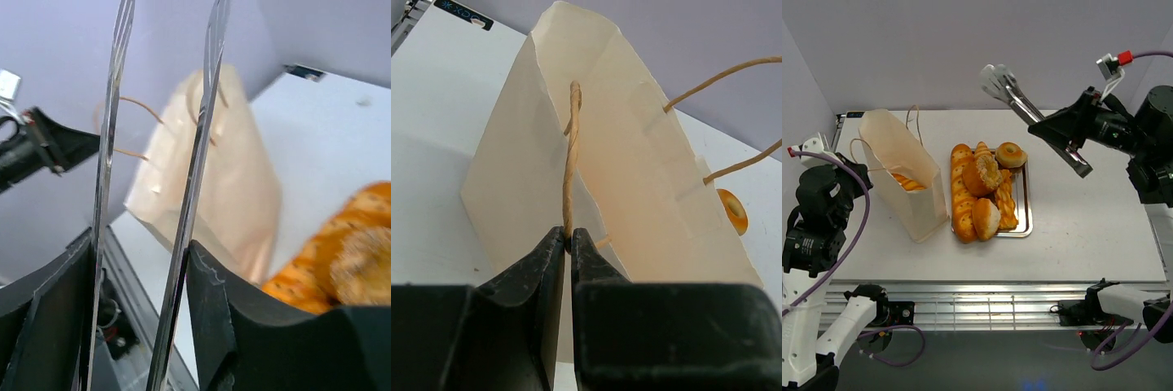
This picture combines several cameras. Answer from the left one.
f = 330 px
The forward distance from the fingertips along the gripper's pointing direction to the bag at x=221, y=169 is 27.6 centimeters.
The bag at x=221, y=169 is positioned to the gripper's right.
